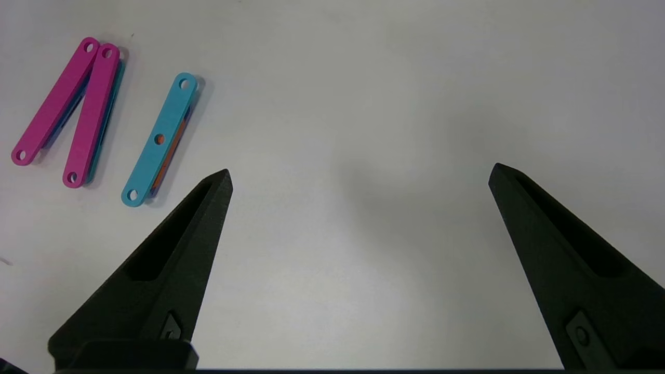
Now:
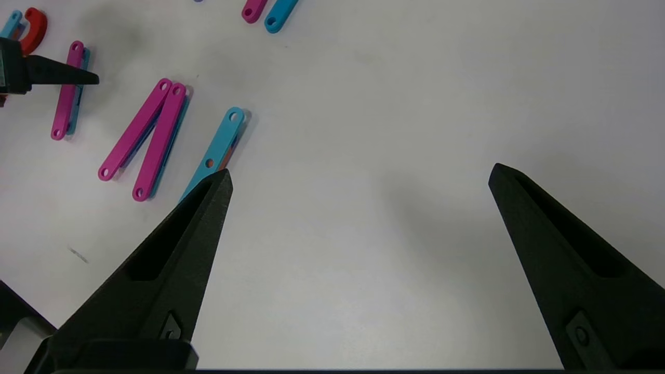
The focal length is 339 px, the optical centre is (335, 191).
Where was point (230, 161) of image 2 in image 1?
[184, 135]
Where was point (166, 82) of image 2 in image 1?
[92, 42]
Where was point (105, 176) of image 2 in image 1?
[22, 160]
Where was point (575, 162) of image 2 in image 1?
[552, 126]
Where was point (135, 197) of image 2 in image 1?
[67, 183]
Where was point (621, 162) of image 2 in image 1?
[593, 125]
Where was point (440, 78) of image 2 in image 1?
[416, 39]
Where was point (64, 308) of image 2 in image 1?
out of view
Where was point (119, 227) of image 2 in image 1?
[50, 220]
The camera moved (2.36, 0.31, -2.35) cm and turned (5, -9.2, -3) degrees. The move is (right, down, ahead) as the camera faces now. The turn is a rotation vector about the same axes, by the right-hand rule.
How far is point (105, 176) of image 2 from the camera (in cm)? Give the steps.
In image 1: (22, 160)
Lens distortion: small
Corrected for the turn = (22, 160) rotated by (-5, 9.2, 3) degrees = (113, 179)
Disparity in x = 113 - 105 = 8 px, too small to triangulate
Depth by eye ≈ 35.9 cm
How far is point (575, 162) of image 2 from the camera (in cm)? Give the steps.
In image 1: (552, 126)
Lens distortion: small
Corrected for the turn = (552, 126) rotated by (-5, 9.2, 3) degrees = (638, 164)
Disparity in x = 638 - 575 = 63 px
Pixels from centre = 638 - 335 = 303 px
Depth = (focal length * move right - pixels from centre * move ahead) / disparity = (339 * 2.36 - 303 * (-2.35)) / 63 = (800.04 - (-712.05)) / 63 = 1512.09 / 63 = 24.0 cm
